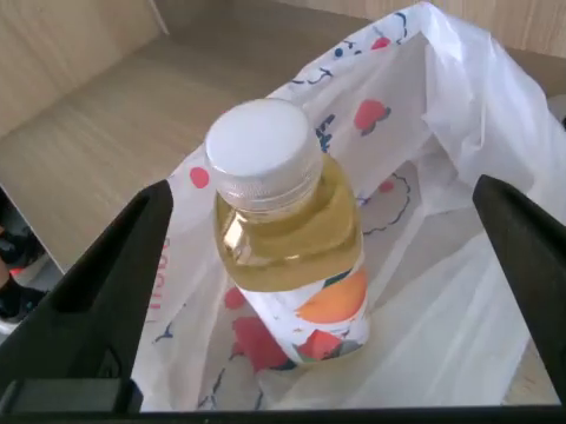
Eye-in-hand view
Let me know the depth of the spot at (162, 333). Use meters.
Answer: approx. 0.232 m
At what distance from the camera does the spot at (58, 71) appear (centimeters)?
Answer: approx. 56.1 cm
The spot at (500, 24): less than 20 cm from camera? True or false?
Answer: false
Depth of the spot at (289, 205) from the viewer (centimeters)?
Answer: approx. 13.4 cm
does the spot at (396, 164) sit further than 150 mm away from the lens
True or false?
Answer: true
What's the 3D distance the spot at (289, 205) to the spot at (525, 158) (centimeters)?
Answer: approx. 20.0 cm
